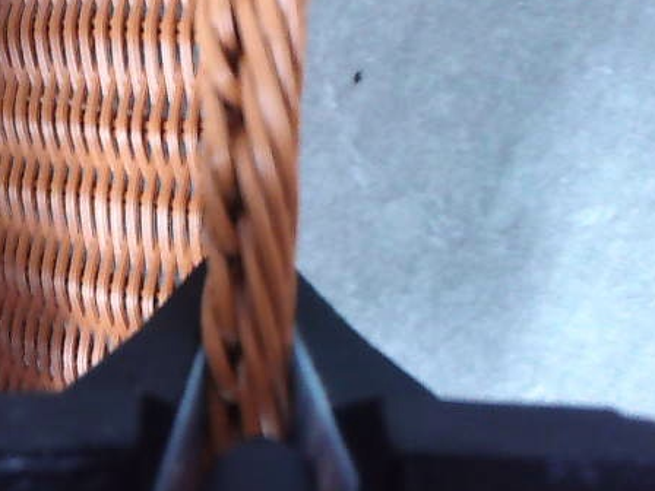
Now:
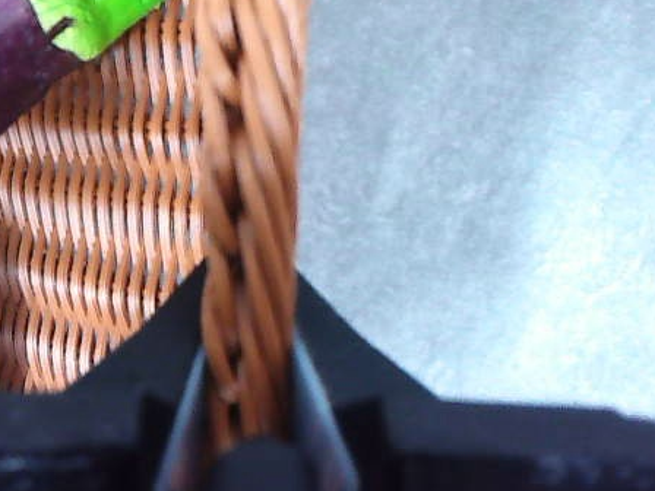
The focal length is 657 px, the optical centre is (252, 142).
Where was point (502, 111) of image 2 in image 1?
[636, 135]
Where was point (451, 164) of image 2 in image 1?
[576, 185]
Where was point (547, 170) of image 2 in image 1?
out of view
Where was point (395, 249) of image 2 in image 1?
[506, 267]
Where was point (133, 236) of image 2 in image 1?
moved
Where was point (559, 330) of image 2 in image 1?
out of view
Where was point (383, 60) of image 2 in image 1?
[516, 73]
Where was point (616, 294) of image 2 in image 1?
out of view
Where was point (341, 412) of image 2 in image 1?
on the gripper
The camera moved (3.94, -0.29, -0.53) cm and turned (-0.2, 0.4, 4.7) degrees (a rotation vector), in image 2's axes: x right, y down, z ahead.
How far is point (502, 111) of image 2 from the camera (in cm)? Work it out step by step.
In image 1: (636, 135)
Lens distortion: small
Without the rotation = (636, 135) rotated by (0.2, -0.4, -4.7) degrees = (628, 102)
Disparity in x = 628 - 502 = 126 px
Pixels from centre = 628 - 252 = 376 px
Depth = (focal length × move right - pixels from centre × move ahead) / disparity = (657 × 3.94 - 376 × (-0.53)) / 126 = (2588.58 - (-199.28)) / 126 = 2787.86 / 126 = 22.1 cm
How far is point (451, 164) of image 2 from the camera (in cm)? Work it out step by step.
In image 1: (576, 185)
Lens distortion: small
Without the rotation = (576, 185) rotated by (0.2, -0.4, -4.7) degrees = (573, 156)
Disparity in x = 573 - 451 = 122 px
Pixels from centre = 573 - 252 = 321 px
Depth = (focal length × move right - pixels from centre × move ahead) / disparity = (657 × 3.94 - 321 × (-0.53)) / 122 = (2588.58 - (-170.13)) / 122 = 2758.71 / 122 = 22.6 cm
